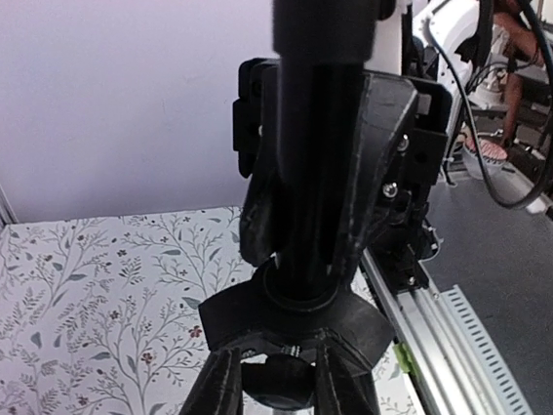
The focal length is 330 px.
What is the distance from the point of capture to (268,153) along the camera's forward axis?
0.097 m

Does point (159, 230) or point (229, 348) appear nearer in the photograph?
point (229, 348)

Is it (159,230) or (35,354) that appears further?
(159,230)

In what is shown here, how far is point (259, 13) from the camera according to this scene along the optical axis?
1.547 feet

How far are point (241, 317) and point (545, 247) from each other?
0.707 meters

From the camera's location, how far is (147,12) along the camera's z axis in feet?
1.426

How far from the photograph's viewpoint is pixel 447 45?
28.9 centimetres

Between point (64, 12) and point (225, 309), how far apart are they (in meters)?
0.555

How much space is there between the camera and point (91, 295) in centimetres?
45.2

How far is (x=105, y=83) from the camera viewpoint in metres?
0.490

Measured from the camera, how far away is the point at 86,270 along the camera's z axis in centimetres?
49.0

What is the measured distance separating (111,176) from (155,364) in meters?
0.384

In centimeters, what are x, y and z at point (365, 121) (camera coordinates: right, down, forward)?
(2.9, -2.8, 10.2)

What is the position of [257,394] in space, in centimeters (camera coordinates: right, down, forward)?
(-0.4, 4.4, 7.0)

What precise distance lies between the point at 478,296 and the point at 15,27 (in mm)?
888

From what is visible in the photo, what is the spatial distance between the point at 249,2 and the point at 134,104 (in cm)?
26.1

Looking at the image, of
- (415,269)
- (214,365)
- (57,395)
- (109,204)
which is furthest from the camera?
(109,204)

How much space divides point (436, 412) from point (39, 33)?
807mm

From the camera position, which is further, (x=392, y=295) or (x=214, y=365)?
(x=392, y=295)

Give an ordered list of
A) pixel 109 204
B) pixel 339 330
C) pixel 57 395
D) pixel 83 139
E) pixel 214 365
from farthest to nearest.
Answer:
pixel 109 204 → pixel 83 139 → pixel 57 395 → pixel 339 330 → pixel 214 365

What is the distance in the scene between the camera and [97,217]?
0.649m

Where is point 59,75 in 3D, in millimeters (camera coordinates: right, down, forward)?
(-377, -224, 459)

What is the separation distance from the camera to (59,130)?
1.704ft
